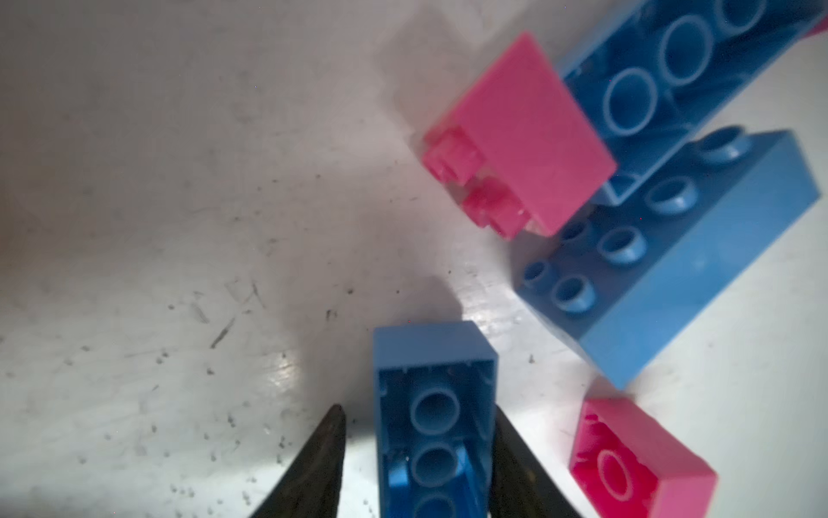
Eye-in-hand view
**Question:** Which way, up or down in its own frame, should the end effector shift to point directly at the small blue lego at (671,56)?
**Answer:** In the end effector's frame, the vertical direction toward the small blue lego at (671,56) is up.

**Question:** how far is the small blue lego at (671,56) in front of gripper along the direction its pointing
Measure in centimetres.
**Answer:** Around 1.9 centimetres to go.

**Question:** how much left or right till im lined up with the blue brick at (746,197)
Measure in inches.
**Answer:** It comes to 2.9 inches right.

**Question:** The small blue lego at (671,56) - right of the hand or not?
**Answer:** Yes

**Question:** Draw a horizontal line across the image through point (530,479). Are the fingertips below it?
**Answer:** No.

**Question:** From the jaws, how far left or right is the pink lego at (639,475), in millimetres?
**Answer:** Roughly 70 millimetres right for the pink lego at (639,475).

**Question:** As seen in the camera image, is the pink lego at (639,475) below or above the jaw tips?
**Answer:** In the camera image, the pink lego at (639,475) is below the jaw tips.

